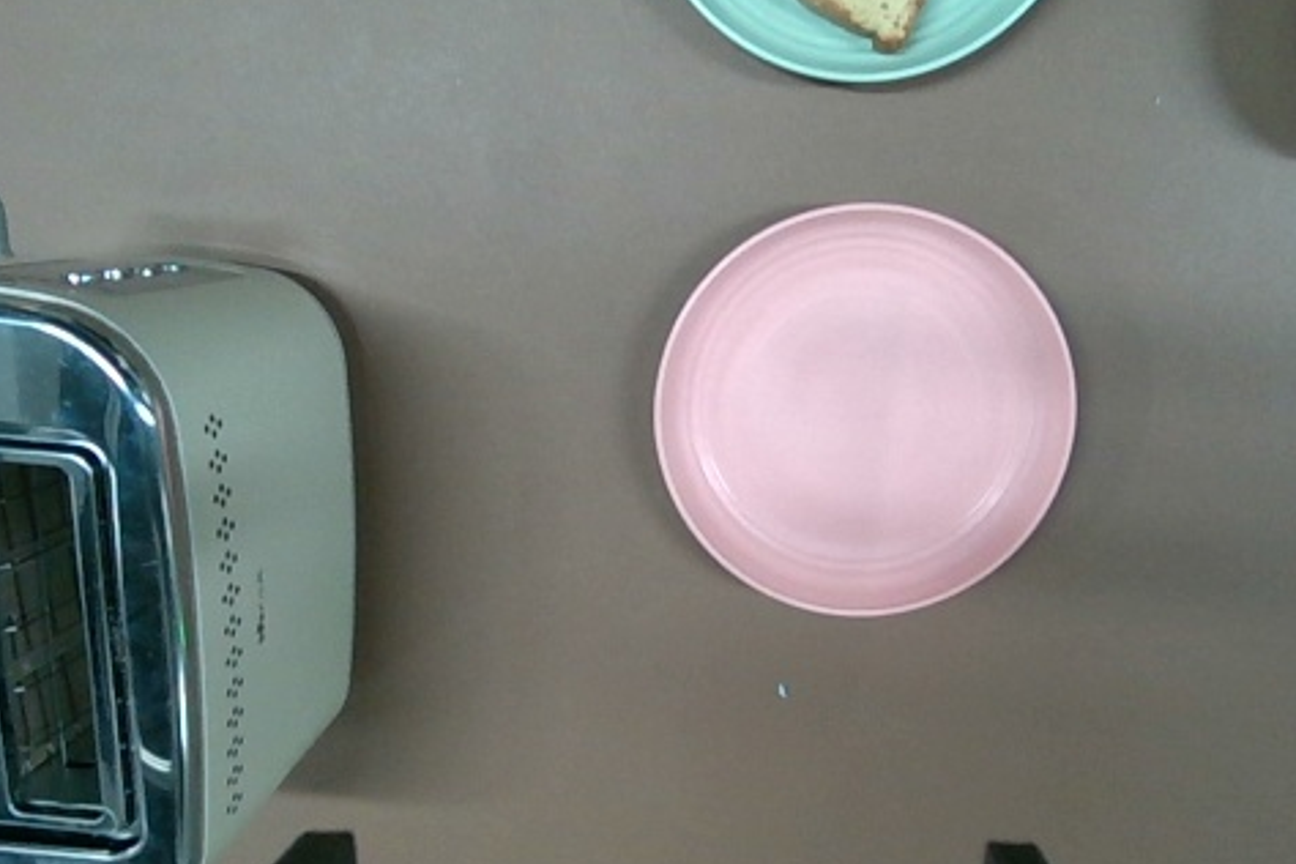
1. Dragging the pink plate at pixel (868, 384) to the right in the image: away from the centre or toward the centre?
away from the centre
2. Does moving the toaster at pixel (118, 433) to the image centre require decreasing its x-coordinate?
no
